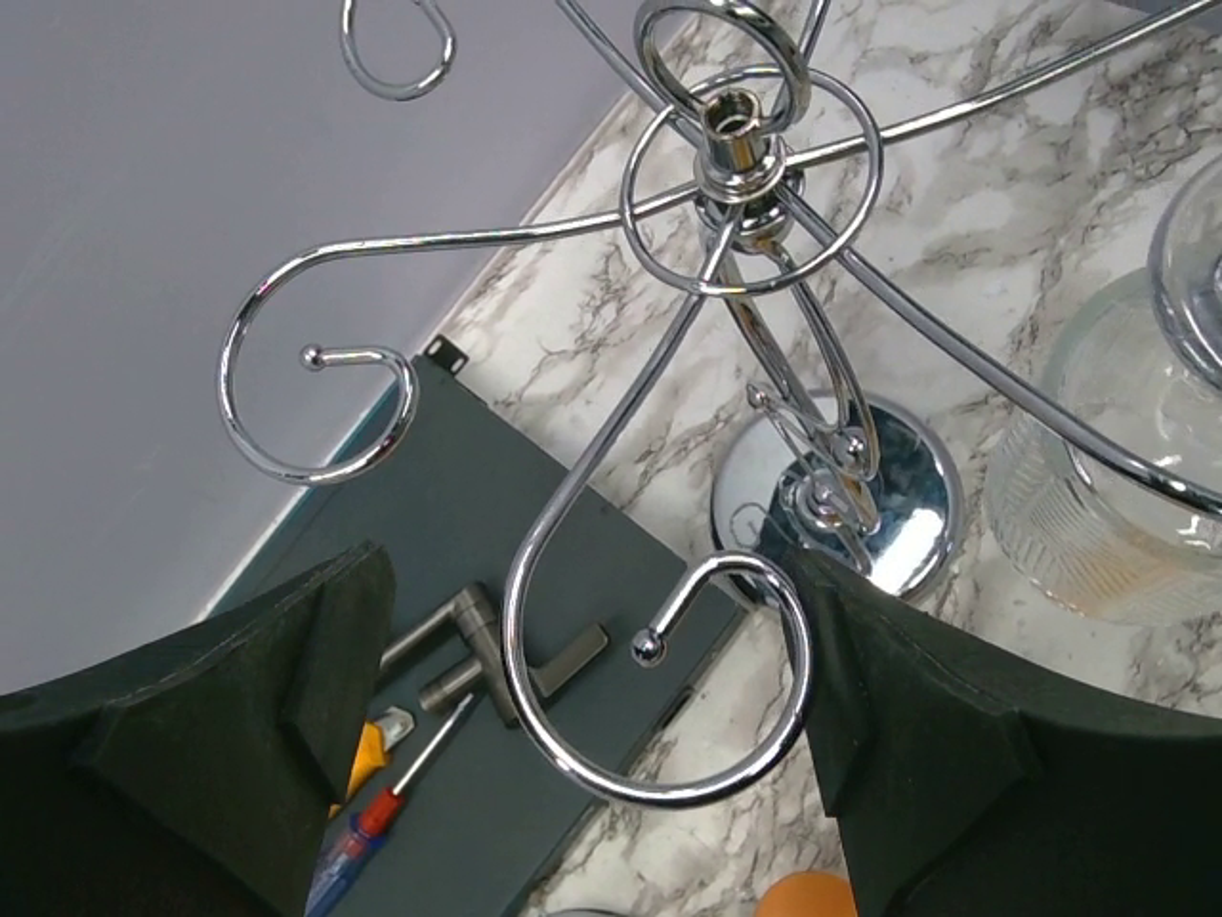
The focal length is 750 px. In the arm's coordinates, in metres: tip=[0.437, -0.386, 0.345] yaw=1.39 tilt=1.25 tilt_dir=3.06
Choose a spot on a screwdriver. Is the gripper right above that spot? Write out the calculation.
Screwdriver: at (363, 839)
Going straight down, the gripper lands at: (769, 684)
Offset right in the picture ≈ -0.229 m
Offset up in the picture ≈ -0.083 m
Picture right, in the arm's axes = (cos(yaw), sin(yaw)) = (cos(1.39), sin(1.39)) = (0.180, 0.984)
Picture up, in the arm's axes = (-sin(yaw), cos(yaw)) = (-0.984, 0.180)
Move = offset right × picture right + offset up × picture up = -0.229 × (0.180, 0.984) + (-0.083) × (-0.984, 0.180) = (0.040, -0.240) m
New position = tip + move = (0.437, -0.386) + (0.040, -0.240) = (0.477, -0.626) m
Length of the move = √(0.040² + (-0.240)²) = 0.243 m
Lined up (within 0.02 m)? 0.243 ≥ 0.02, so no
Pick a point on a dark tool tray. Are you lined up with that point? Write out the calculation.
Dark tool tray: at (455, 497)
Going straight down, the gripper lands at: (769, 684)
Offset right in the picture ≈ -0.188 m
Offset up in the picture ≈ 0.118 m
Picture right, in the arm's axes = (cos(yaw), sin(yaw)) = (cos(1.39), sin(1.39)) = (0.180, 0.984)
Picture up, in the arm's axes = (-sin(yaw), cos(yaw)) = (-0.984, 0.180)
Move = offset right × picture right + offset up × picture up = -0.188 × (0.180, 0.984) + 0.118 × (-0.984, 0.180) = (-0.150, -0.164) m
New position = tip + move = (0.437, -0.386) + (-0.150, -0.164) = (0.287, -0.550) m
Length of the move = √((-0.150)² + (-0.164)²) = 0.222 m
Lined up (within 0.02 m)? 0.222 ≥ 0.02, so no
